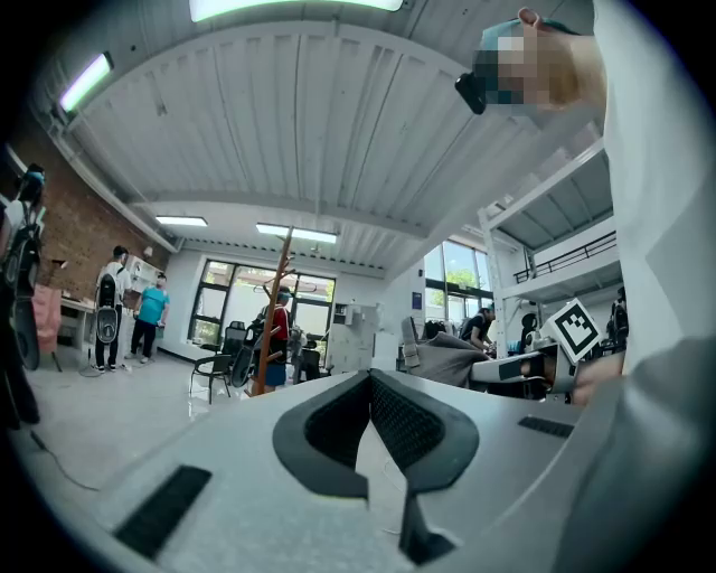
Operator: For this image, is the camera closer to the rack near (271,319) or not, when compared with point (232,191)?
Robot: yes
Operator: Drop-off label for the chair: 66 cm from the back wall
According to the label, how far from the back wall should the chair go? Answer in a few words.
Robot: 66 cm
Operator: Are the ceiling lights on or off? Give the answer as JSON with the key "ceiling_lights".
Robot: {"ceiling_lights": "on"}
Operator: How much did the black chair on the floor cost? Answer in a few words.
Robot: Can't tell from the photo.
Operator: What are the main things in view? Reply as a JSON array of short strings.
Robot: ["gripper jaws", "people", "black chair", "wooden coat stand", "black and white square marker", "bunk-like metal frame", "windows", "brick wall", "ceiling lights"]
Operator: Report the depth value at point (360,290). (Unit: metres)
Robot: about 4.36 m
